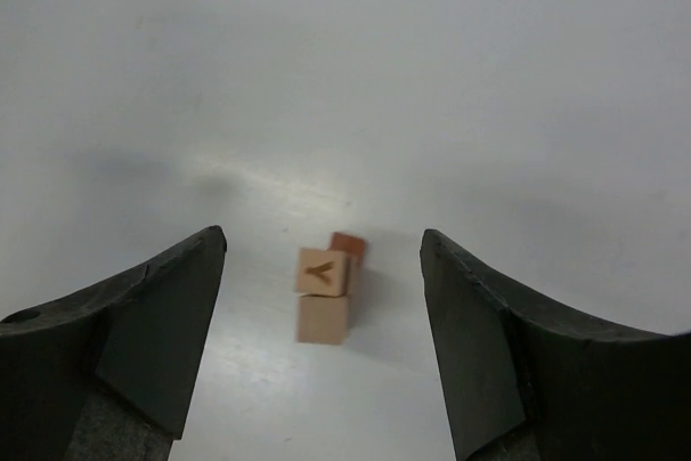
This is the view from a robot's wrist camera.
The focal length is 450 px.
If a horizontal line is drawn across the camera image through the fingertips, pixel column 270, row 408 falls below it.
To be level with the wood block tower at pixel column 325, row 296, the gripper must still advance 5.6 centimetres.
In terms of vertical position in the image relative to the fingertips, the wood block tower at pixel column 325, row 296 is further down.
